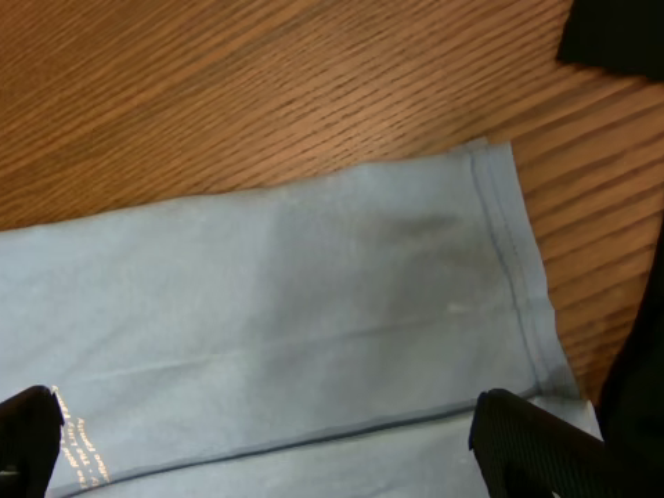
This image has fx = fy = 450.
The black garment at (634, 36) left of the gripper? no
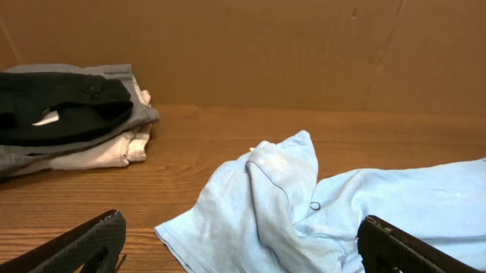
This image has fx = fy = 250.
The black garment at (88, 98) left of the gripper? yes
